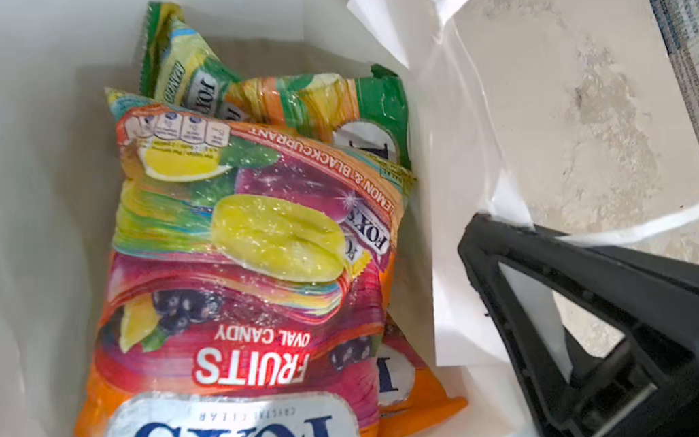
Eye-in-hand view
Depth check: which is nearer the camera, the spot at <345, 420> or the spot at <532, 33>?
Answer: The spot at <345, 420>
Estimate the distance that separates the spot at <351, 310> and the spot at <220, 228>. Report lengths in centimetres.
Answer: 6 cm
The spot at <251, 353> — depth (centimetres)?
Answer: 18 cm
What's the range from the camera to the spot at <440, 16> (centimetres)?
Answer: 15 cm
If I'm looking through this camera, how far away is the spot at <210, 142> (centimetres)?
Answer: 19 cm
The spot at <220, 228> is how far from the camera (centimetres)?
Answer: 18 cm
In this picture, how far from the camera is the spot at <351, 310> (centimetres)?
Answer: 19 cm
